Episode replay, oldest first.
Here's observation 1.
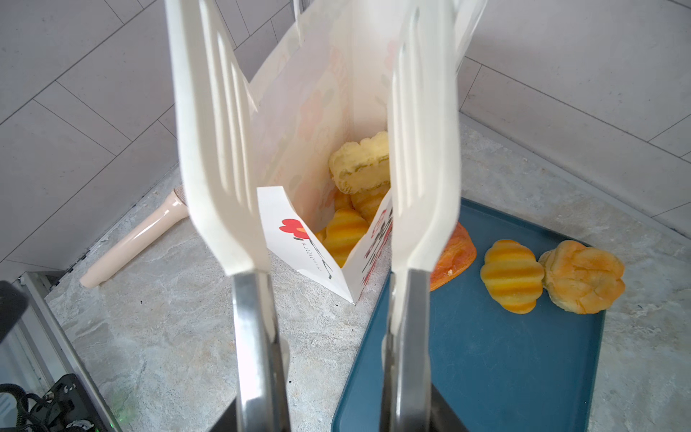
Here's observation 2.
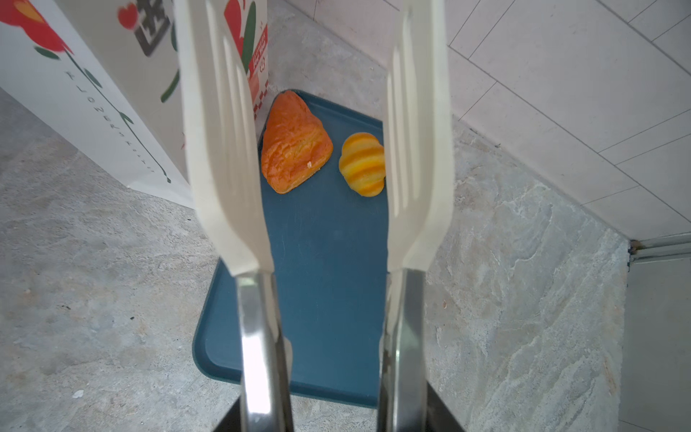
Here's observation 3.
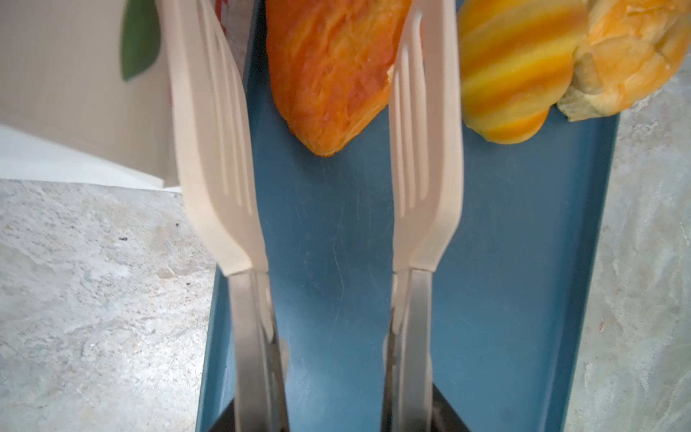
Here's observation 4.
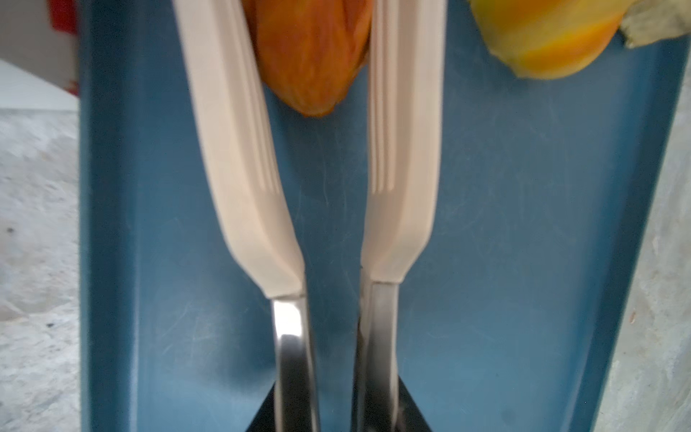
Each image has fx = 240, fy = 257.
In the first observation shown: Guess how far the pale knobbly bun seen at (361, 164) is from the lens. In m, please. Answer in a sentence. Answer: The camera is separated from the pale knobbly bun seen at (361, 164) by 0.30 m.
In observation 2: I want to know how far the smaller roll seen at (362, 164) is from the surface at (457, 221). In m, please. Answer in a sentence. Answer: distance from the smaller roll seen at (362, 164) to the surface at (457, 221) is roughly 0.19 m
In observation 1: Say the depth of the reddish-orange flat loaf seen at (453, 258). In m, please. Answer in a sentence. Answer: The reddish-orange flat loaf seen at (453, 258) appears at a camera distance of 0.34 m.
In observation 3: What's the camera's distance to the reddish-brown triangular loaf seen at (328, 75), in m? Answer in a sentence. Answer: Judging by eye, the reddish-brown triangular loaf seen at (328, 75) is 0.12 m from the camera.
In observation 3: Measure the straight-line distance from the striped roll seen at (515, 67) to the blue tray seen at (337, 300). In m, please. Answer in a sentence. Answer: The striped roll seen at (515, 67) and the blue tray seen at (337, 300) sit about 0.15 m from each other.
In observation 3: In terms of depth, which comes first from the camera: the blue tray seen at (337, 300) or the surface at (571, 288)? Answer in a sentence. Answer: Of the blue tray seen at (337, 300) and the surface at (571, 288), the camera is closer to the blue tray seen at (337, 300).
